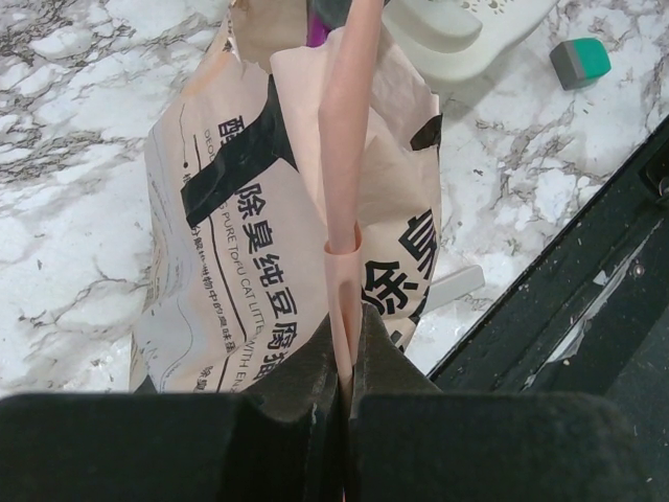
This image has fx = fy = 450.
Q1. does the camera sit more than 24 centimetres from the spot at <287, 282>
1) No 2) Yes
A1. 1

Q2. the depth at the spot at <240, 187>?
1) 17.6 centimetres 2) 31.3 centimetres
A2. 1

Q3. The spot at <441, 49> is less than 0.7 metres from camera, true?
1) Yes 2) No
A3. 1

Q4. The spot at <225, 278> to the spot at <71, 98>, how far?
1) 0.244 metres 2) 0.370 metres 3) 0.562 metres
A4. 1

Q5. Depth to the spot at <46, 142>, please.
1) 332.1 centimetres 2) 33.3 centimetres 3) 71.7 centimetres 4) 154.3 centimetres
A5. 2

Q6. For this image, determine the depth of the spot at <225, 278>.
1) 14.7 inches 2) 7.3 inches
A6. 2

